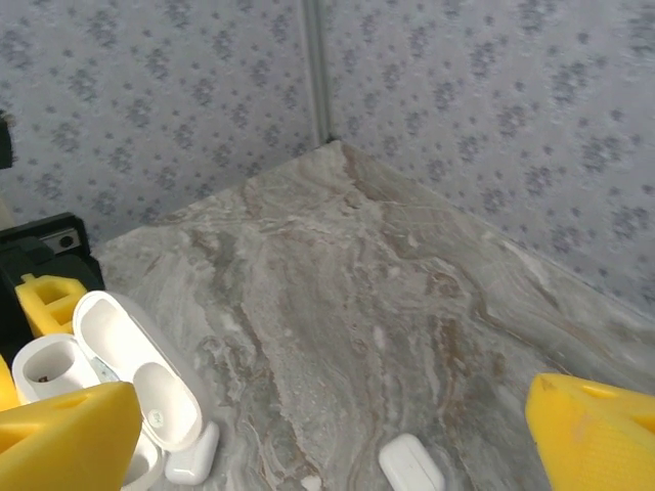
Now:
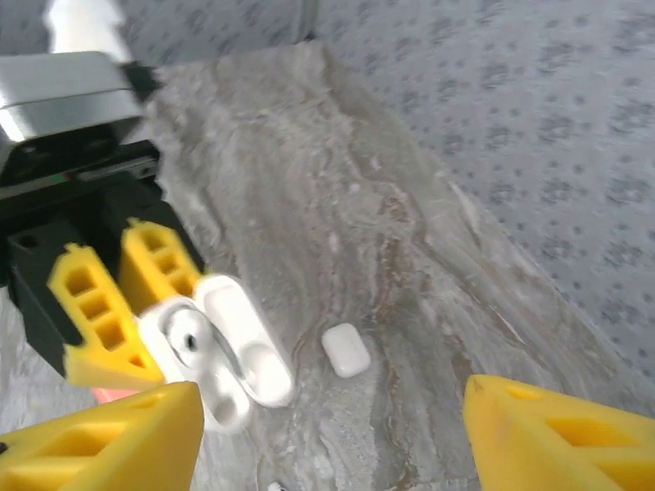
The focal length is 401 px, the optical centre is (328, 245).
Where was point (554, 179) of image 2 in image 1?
[622, 208]
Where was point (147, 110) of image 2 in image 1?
[184, 243]
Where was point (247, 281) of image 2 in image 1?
[286, 400]
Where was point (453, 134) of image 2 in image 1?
[491, 190]
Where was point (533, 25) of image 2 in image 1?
[534, 58]
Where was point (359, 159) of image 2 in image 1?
[395, 240]
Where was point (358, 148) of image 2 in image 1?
[392, 230]
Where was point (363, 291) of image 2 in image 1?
[423, 388]
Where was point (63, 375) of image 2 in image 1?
moved
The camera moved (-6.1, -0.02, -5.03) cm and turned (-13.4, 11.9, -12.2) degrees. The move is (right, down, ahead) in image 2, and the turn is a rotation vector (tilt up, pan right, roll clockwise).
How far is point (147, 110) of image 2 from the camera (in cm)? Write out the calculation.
Match in image 1: (184, 243)
Lens distortion: small
With the camera's turn undone = (184, 243) rotated by (13.4, -11.9, 12.2) degrees = (88, 97)
Parallax in x = 88 - 147 = -59 px
Pixels from centre = 88 - 328 = -240 px
Depth = (focal length * move right - pixels from centre * move ahead) / parallax = (401 * (-6.1) - (-240) * (-5.03)) / (-59) = (-2446.1 - 1207.2) / (-59) = -3653.3 / (-59) = 61.9 cm
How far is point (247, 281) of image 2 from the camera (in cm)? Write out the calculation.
Match in image 1: (286, 400)
Lens distortion: small
With the camera's turn undone = (286, 400) rotated by (13.4, -11.9, 12.2) degrees = (182, 284)
Parallax in x = 182 - 247 = -65 px
Pixels from centre = 182 - 328 = -146 px
Depth = (focal length * move right - pixels from centre * move ahead) / parallax = (401 * (-6.1) - (-146) * (-5.03)) / (-65) = (-2446.1 - 734.38) / (-65) = -3180.48 / (-65) = 48.9 cm
